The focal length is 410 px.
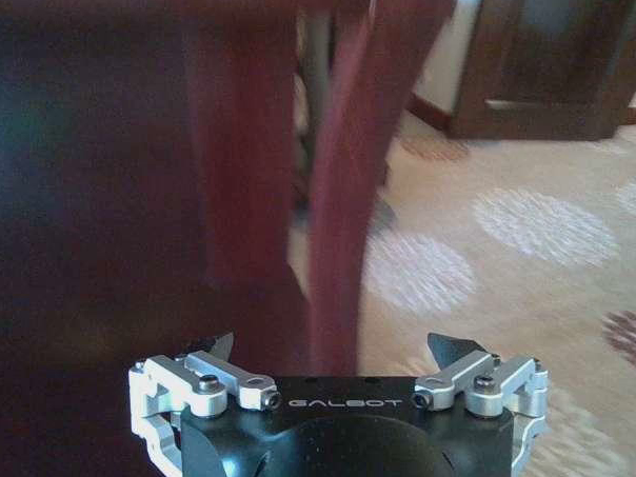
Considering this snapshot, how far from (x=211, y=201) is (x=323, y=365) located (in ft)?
1.32

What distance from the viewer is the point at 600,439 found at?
2.434 ft

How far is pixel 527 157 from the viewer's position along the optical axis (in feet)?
5.83

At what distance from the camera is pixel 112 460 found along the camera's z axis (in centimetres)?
59.3

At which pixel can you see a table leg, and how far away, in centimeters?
(342,201), 45.0 centimeters

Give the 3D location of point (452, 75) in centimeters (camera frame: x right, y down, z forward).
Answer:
(59.8, -72.8, 184.9)

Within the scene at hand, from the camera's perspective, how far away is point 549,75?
179.5cm

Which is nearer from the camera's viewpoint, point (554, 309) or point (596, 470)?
point (596, 470)

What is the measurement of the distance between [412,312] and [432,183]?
689mm

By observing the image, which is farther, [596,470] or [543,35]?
[543,35]

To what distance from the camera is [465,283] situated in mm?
1074

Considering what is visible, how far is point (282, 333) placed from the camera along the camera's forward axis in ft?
2.66

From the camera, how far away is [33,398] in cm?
64.5

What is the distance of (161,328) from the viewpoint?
79.3cm

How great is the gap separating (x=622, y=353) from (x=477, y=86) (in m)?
1.26

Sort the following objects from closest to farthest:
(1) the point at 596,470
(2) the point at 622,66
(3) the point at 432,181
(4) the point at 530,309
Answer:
(1) the point at 596,470, (4) the point at 530,309, (3) the point at 432,181, (2) the point at 622,66

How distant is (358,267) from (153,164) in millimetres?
433

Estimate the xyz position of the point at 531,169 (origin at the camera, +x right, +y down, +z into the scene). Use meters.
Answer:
(0.864, -0.281, 1.678)
